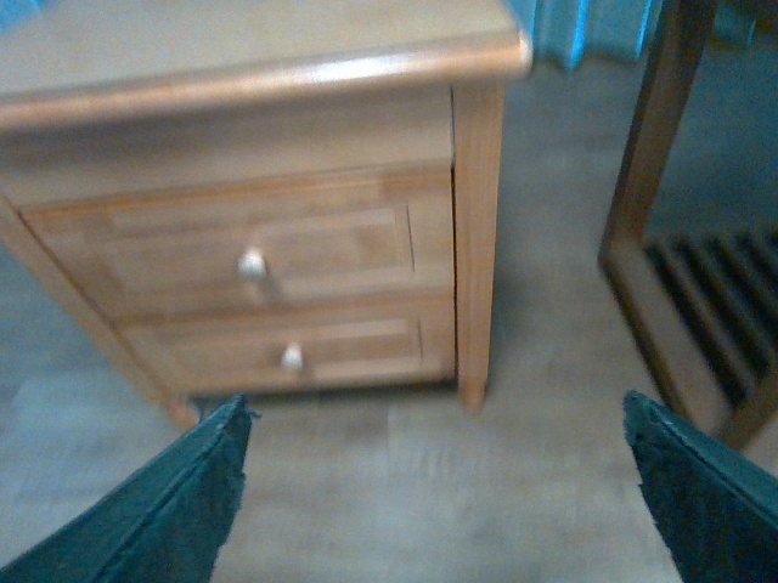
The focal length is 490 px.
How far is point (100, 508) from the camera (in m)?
0.066
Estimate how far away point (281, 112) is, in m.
0.352
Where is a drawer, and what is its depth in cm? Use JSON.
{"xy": [390, 340], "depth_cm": 55.6}
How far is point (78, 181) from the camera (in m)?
0.393
